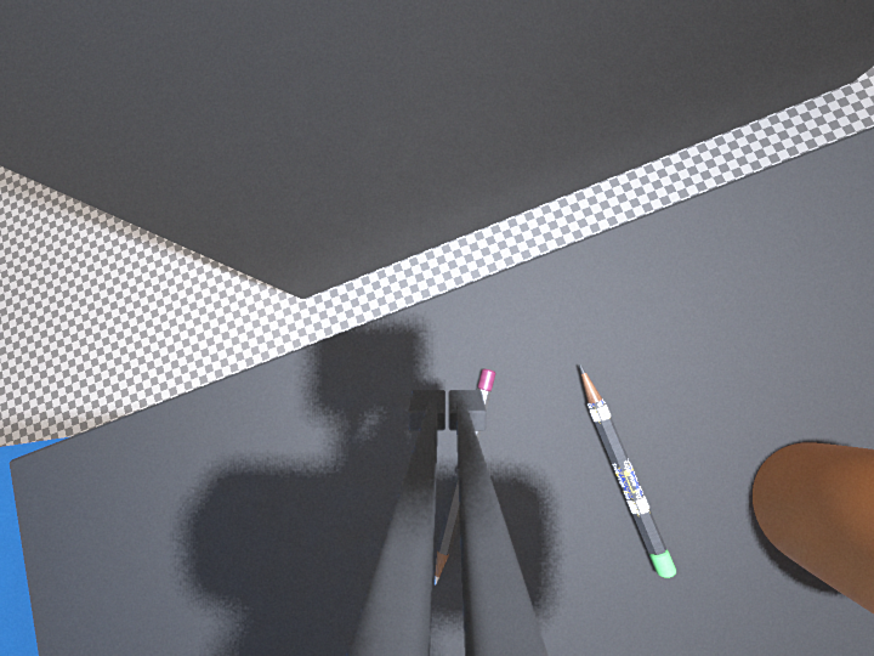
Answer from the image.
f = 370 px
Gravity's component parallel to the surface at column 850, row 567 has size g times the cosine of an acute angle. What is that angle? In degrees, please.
1

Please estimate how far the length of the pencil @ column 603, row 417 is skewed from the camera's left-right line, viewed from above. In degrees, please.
70

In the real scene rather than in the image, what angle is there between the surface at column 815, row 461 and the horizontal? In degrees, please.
87

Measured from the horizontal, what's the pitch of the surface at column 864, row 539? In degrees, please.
90

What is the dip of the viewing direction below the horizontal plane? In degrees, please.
80

